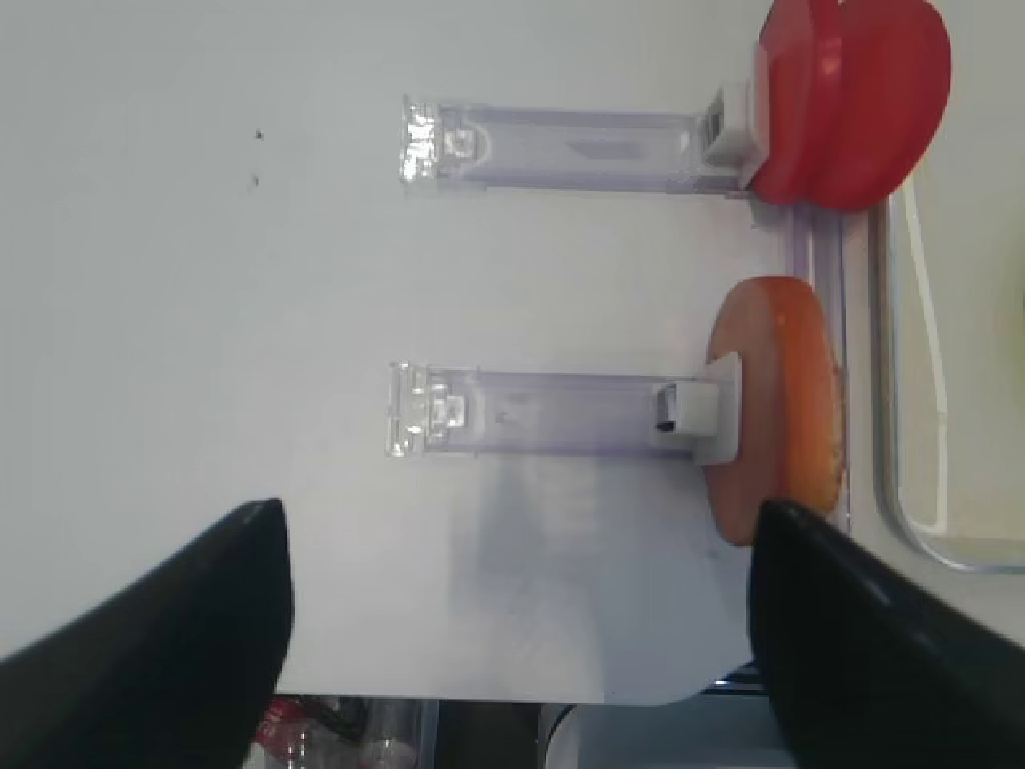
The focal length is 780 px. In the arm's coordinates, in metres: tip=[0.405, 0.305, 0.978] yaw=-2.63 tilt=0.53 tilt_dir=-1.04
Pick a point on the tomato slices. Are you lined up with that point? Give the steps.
Tomato slices: pixel (849, 96)
Where the gripper would land: (516, 493)
Offset right in the image: about 0.114 m
Offset up in the image: about 0.136 m
Image right, in the arm's axes = (cos(yaw), sin(yaw)) = (cos(-2.63), sin(-2.63)) = (-0.872, -0.490)
Image up, in the arm's axes = (-sin(yaw), cos(yaw)) = (0.490, -0.872)
Move = offset right * image right + offset up * image up = 0.114 * (-0.872, -0.490) + 0.136 * (0.490, -0.872) = (-0.033, -0.174) m
New position = tip + move = (0.405, 0.305) + (-0.033, -0.174) = (0.372, 0.131) m
Length of the move = sqrt((-0.033)^2 + (-0.174)^2) = 0.177 m
Lined up (within 0.02 m)? 0.177 >= 0.02, so no
